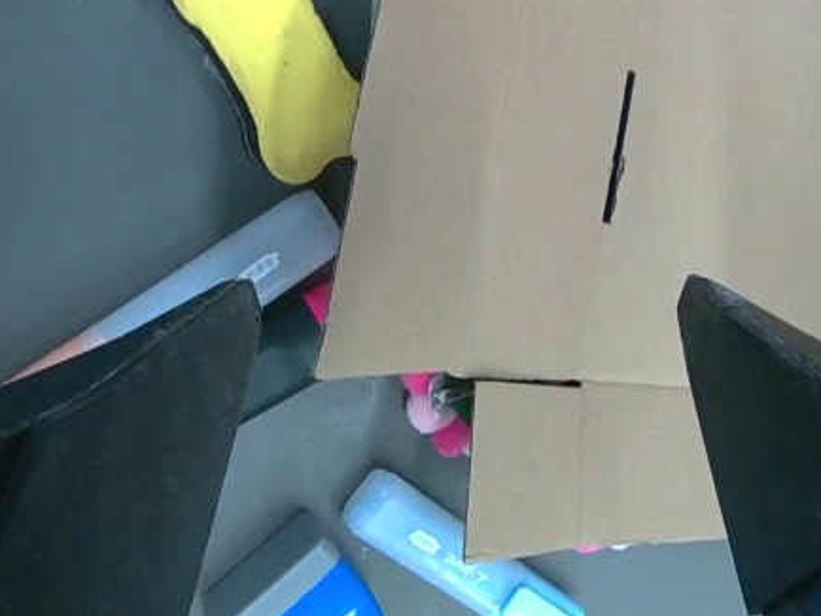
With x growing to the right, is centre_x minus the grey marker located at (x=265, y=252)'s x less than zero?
No.

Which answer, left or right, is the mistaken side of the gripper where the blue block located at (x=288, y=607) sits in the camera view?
Right.

